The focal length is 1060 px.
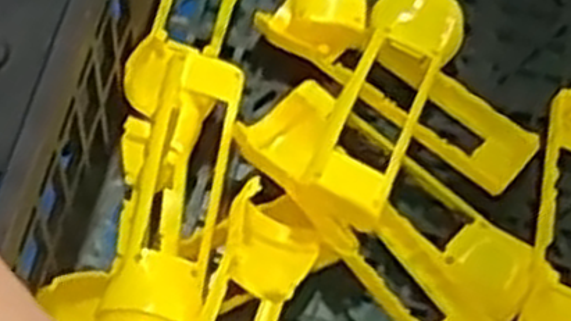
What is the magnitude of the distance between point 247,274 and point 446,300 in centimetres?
10.7

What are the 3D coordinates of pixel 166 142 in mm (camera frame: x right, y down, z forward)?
(-61, -9, 544)

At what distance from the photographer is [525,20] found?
26.45 inches

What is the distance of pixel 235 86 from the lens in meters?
0.56

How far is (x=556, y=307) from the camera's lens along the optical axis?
1.783 ft

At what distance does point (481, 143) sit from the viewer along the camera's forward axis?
61.0 cm

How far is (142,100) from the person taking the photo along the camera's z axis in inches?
23.33

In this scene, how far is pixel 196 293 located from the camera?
0.51 meters

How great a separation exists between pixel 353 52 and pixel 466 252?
131 mm

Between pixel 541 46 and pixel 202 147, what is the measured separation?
217 millimetres

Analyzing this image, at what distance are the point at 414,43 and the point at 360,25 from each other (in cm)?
3.2

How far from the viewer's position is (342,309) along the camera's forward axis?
0.56m

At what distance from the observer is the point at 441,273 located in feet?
1.83

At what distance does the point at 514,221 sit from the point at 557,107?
0.222 feet

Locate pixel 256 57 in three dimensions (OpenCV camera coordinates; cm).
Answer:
(-1.7, -5.9, 62.4)

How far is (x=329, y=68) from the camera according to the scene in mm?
606

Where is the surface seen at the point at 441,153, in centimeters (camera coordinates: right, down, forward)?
(8.3, -0.3, 59.6)
